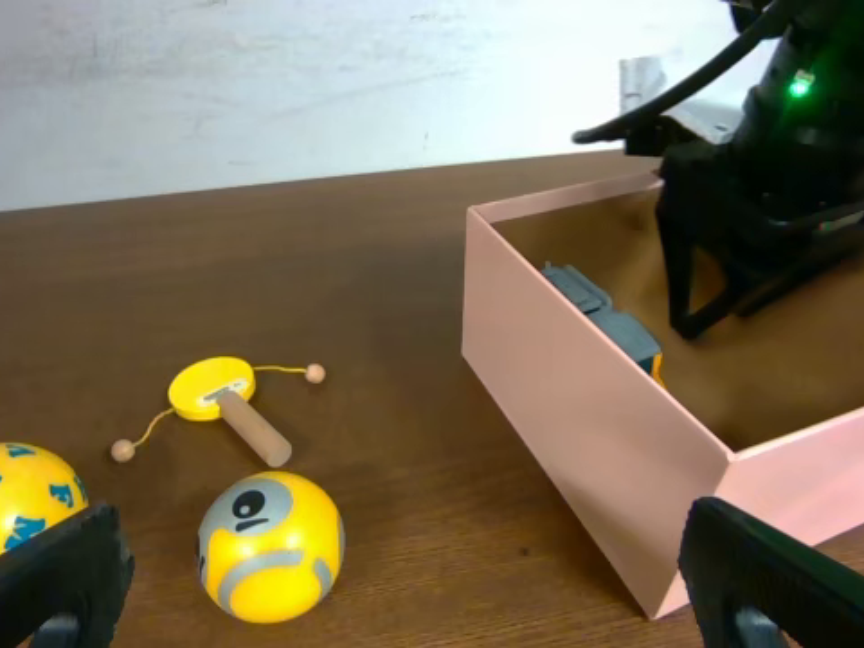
Input: left or right of the gripper, the yellow ball located at (2, 492)?
Output: left
Input: The yellow ball located at (2, 492) — depth (millimeters)? Roughly is fine. Digits only.
Output: 223
